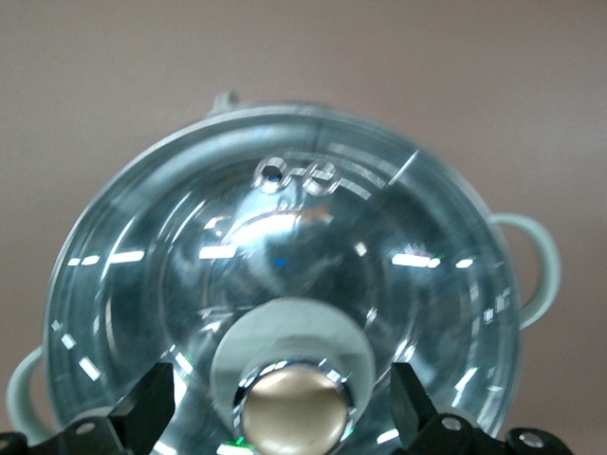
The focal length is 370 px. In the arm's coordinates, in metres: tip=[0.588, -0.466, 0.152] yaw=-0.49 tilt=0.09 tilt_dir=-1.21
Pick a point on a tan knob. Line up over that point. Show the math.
Tan knob: at (289, 417)
Spot straight below the gripper: (283, 370)
Gap right in the picture: about 0.002 m
Gap up in the picture: about -0.001 m
Picture right, in the arm's axes = (cos(yaw), sin(yaw)) = (cos(-0.49), sin(-0.49)) = (0.882, -0.471)
Picture up, in the arm's axes = (-sin(yaw), cos(yaw)) = (0.471, 0.882)
Move = gap right * picture right + gap up * picture up = 0.002 * (0.882, -0.471) + (-0.001) * (0.471, 0.882) = (0.001, -0.002) m
New position = tip + move = (0.588, -0.466) + (0.001, -0.002) = (0.589, -0.468) m
Distance to move = sqrt(0.001^2 + (-0.002)^2) = 0.002 m
Lined up already (within 0.02 m)? 0.002 < 0.02, so yes
